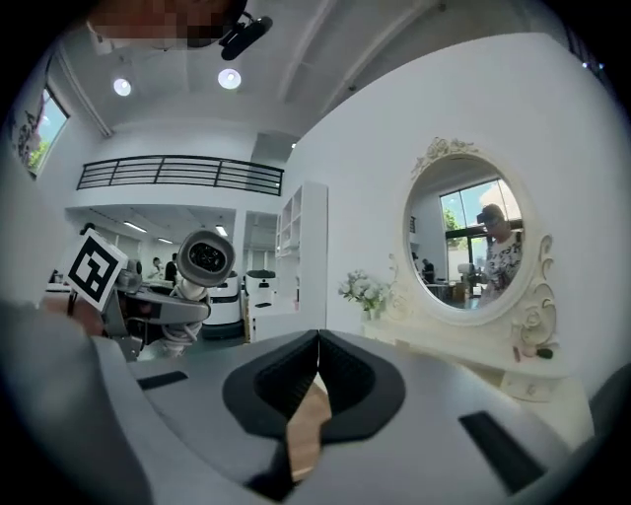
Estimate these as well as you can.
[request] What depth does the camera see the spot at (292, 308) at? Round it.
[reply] 127 cm
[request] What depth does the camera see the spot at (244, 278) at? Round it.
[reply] 269 cm
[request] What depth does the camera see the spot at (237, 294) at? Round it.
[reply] 219 cm
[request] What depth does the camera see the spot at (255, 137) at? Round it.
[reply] 336 cm
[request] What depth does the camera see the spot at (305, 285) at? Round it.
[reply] 118 cm
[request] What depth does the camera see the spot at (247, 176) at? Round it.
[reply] 311 cm
